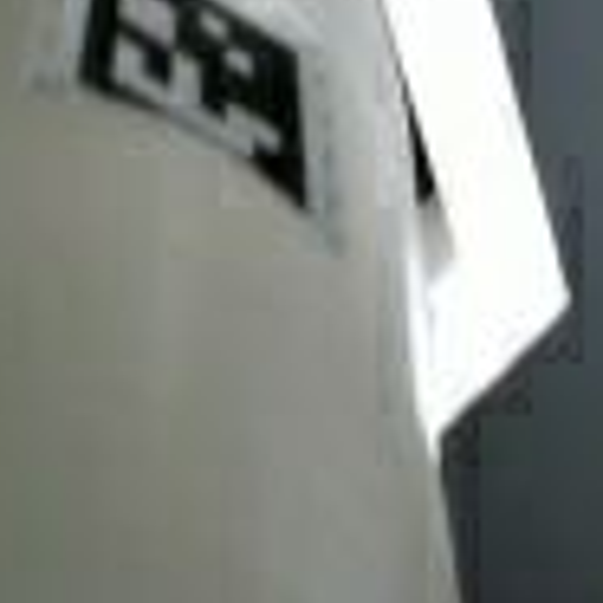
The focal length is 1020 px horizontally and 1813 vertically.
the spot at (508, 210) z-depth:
22.5 cm
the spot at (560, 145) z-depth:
25.5 cm
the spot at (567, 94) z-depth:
25.2 cm
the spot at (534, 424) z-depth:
26.9 cm
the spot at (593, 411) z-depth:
27.0 cm
